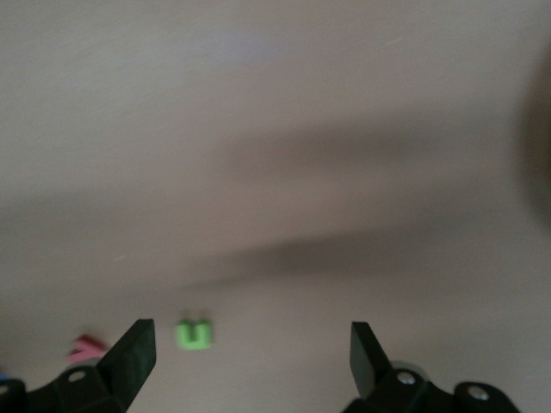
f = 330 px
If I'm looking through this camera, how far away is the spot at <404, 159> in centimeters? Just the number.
22.8

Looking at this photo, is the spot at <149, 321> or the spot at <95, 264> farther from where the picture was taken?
spot at <95, 264>

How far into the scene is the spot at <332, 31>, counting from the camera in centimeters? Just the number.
20.3

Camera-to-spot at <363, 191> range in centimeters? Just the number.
23.4

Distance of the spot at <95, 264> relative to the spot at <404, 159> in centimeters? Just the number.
23.7

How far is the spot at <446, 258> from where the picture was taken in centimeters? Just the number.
25.2

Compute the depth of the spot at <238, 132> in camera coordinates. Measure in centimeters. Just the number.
22.0

